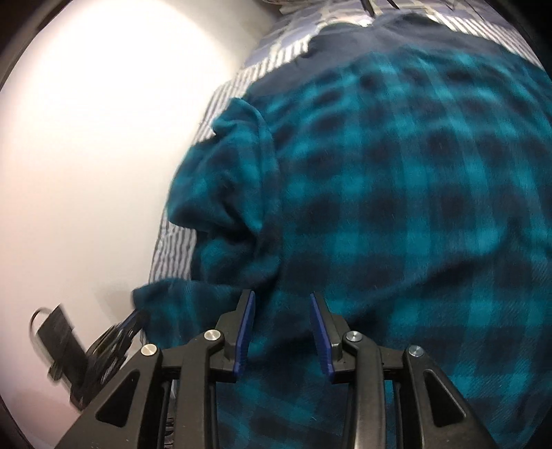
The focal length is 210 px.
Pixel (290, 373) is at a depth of 6 in.
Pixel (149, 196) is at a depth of 15 in.
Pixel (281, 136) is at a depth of 9 in.
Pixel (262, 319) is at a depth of 7 in.
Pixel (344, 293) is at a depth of 5 in.
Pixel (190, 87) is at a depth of 18 in.
